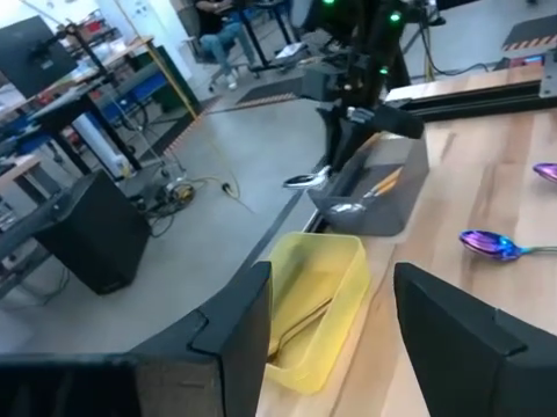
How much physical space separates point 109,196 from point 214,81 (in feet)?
9.804

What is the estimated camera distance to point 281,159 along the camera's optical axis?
2.818 meters

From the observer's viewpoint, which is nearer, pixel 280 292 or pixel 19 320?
pixel 280 292

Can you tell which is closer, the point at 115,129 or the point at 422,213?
the point at 422,213

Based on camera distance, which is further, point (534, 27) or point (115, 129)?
point (115, 129)

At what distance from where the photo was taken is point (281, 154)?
286.9 centimetres

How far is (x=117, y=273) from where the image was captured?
230.0cm

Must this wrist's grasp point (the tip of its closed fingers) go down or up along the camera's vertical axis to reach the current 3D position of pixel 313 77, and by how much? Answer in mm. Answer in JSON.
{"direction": "up", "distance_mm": 173}

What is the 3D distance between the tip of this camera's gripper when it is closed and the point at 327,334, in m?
0.313

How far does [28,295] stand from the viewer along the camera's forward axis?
279.5cm

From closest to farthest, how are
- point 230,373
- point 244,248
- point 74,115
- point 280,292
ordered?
point 230,373 < point 280,292 < point 244,248 < point 74,115

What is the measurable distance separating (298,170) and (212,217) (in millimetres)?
662

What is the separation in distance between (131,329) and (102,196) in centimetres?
87.4

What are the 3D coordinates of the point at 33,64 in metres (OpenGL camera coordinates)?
(-1.672, 0.987, -2.655)

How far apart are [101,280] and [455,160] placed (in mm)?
2256

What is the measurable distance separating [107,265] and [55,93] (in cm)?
164.5

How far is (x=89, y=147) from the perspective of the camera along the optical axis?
11.123 ft

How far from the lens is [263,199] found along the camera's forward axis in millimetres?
2472

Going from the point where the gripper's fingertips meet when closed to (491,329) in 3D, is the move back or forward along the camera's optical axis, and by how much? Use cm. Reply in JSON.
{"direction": "back", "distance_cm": 4.5}

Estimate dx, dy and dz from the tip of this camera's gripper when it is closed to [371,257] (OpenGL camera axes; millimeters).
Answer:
(114, -48, -407)

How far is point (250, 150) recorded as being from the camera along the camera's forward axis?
3.164 metres

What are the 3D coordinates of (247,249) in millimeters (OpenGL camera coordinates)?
(-169, -232, -2126)

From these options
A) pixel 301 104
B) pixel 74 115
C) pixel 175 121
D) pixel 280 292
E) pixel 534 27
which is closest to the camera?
pixel 280 292

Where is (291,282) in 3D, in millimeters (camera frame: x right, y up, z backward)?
(20, -105, -534)

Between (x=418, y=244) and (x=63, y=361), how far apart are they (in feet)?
1.655

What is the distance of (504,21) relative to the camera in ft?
9.475

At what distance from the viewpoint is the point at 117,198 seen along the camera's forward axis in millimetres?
2546
